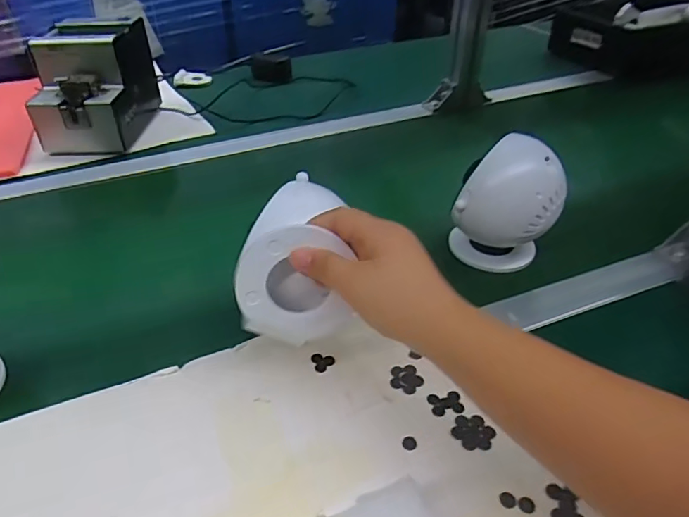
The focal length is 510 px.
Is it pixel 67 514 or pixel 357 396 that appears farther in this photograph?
pixel 357 396

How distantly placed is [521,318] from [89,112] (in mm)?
613

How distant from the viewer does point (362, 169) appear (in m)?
1.04

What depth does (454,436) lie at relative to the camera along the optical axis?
0.37 metres

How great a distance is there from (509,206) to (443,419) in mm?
204

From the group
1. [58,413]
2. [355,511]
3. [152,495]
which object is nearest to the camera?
[355,511]

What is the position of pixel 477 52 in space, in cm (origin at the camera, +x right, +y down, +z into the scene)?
(20.7, -32.2, 82.0)

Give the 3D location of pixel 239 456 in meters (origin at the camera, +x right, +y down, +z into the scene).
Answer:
(-0.073, 0.138, 0.352)

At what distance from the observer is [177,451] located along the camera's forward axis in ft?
1.15

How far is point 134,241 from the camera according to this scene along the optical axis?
114.7cm

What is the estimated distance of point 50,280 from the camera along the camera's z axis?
3.623ft

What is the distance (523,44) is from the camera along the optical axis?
1.34 metres

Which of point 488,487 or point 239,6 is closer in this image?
point 488,487

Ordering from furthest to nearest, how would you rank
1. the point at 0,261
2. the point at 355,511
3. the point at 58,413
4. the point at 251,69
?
the point at 0,261 > the point at 251,69 > the point at 58,413 > the point at 355,511

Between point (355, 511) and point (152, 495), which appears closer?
point (355, 511)

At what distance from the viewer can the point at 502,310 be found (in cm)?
59.3

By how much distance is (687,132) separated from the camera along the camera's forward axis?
1148 mm

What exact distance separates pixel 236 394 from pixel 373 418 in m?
0.11

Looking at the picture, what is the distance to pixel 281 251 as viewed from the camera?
33.8cm

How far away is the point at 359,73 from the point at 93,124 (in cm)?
55.1

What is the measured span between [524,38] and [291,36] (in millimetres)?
598

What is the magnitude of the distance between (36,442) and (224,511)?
0.15 metres

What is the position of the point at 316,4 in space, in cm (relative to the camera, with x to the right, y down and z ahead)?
(-6.4, -57.1, 115.0)
